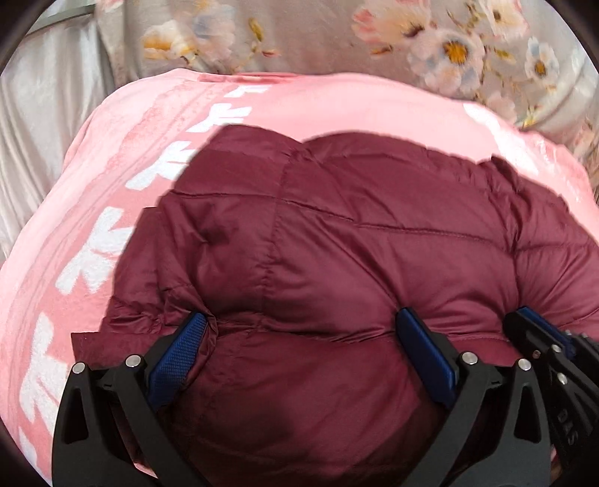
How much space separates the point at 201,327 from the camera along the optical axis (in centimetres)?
9.8

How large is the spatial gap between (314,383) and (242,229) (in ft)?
0.27

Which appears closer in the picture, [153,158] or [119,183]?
[119,183]

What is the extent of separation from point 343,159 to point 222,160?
0.09 meters

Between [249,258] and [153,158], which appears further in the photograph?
[153,158]

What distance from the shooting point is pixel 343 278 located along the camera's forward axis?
0.11m

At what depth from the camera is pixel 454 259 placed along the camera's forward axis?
0.361 ft

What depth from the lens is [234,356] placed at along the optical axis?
9.3 cm

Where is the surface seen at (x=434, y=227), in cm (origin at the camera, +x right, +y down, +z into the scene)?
(7.9, -0.9, 11.9)

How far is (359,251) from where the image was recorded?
0.11 metres

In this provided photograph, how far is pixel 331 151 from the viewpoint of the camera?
164 millimetres

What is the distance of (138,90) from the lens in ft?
1.17

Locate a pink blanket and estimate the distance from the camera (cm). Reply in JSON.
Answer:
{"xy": [112, 180], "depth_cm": 24.6}

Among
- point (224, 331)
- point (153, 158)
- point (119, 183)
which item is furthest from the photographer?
point (153, 158)

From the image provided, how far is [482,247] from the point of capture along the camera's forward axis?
0.11 meters

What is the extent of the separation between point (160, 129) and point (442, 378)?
475 mm

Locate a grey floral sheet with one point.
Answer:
(322, 33)

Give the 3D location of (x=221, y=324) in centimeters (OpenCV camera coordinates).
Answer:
(-4.0, 4.2, 10.8)

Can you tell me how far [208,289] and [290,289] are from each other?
0.04 m
